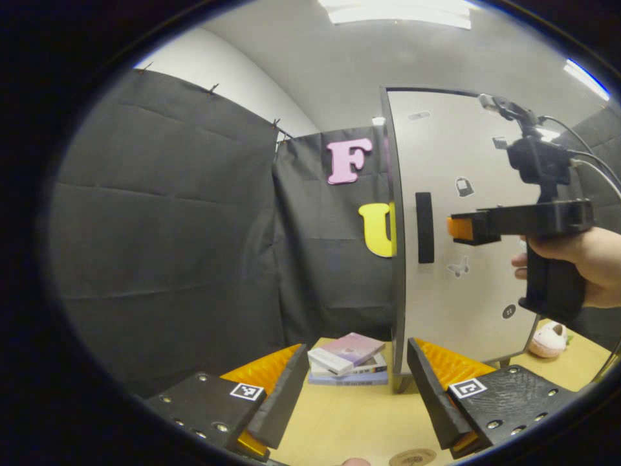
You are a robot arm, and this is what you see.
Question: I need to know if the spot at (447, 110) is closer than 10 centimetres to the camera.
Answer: no

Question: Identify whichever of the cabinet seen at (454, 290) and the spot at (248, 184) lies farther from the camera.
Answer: the spot at (248, 184)

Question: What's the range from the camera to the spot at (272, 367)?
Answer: 10.1 centimetres

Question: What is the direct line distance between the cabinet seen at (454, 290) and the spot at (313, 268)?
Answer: 82.3 centimetres

